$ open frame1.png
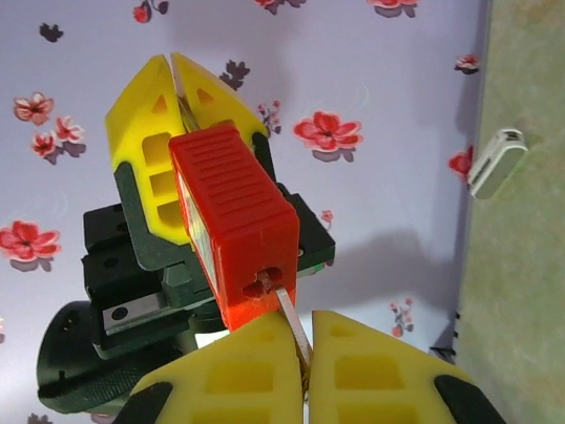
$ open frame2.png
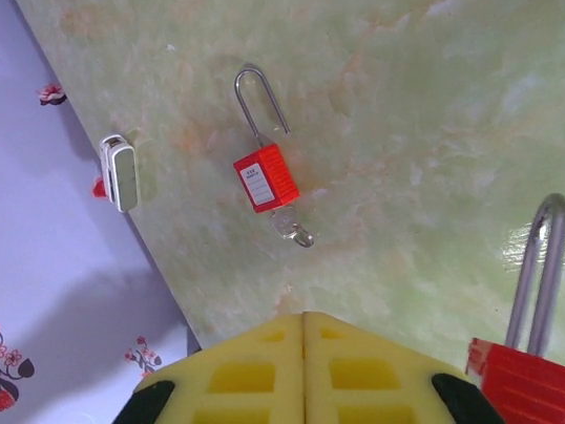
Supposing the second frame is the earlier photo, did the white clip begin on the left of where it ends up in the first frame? yes
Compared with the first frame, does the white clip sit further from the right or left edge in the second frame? right
